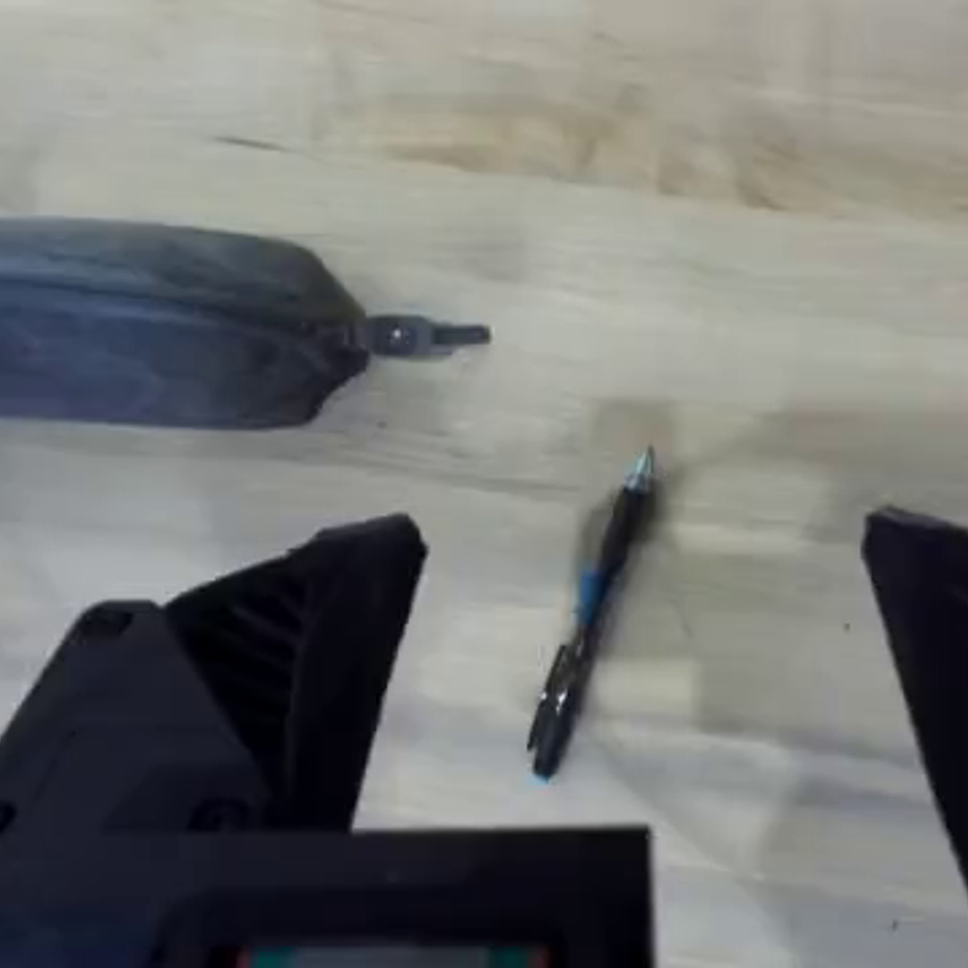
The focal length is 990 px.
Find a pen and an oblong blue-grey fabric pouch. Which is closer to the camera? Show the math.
Pen: pixel (633, 509), depth ~ 41.1 cm
Oblong blue-grey fabric pouch: pixel (6, 318), depth ~ 35.0 cm
Compare the depths: 35.0 < 41.1
Closer: oblong blue-grey fabric pouch
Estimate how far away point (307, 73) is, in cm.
42.7
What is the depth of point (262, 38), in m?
0.428
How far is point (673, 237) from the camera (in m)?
0.416
